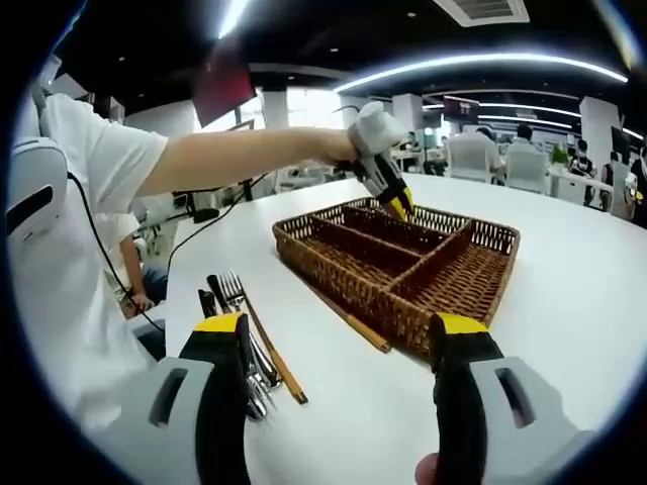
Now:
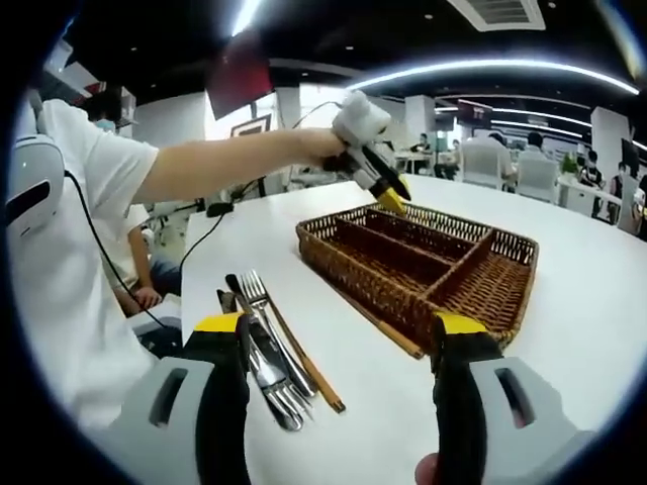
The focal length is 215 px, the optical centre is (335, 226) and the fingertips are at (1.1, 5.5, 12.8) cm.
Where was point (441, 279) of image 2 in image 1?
[408, 271]
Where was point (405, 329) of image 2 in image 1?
[372, 322]
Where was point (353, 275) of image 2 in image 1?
[322, 270]
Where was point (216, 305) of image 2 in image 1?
[198, 304]
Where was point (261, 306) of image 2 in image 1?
[237, 303]
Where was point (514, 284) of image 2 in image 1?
[494, 275]
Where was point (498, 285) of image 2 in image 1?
[477, 276]
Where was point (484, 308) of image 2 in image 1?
[460, 300]
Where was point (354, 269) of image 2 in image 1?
[322, 264]
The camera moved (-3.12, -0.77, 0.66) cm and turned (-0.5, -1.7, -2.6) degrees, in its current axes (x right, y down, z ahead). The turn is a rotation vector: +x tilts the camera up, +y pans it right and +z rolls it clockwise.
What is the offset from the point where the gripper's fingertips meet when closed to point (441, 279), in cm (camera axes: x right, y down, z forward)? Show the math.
Match in image 1: (408, 271)
Lens distortion: too large to triangulate
Estimated depth ≈ 20.0 cm
Right of the camera ≈ 11.0 cm
Down from the camera ≈ 5.5 cm
From the fingertips = (right, down, depth) − fingertips = (11.0, 5.5, 20.0) − (1.1, 5.5, 12.8) = (9.9, 0.0, 7.2) cm
Would closing now pinch that exact spot? no
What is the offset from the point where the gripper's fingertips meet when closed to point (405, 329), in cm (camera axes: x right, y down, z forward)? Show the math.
Match in image 1: (372, 322)
Lens distortion: too large to triangulate
Estimated depth ≈ 19.1 cm
Right of the camera ≈ 7.1 cm
Down from the camera ≈ 10.5 cm
From the fingertips = (right, down, depth) − fingertips = (7.1, 10.5, 19.1) − (1.1, 5.5, 12.8) = (6.0, 5.0, 6.3) cm
Would closing now pinch that exact spot? no
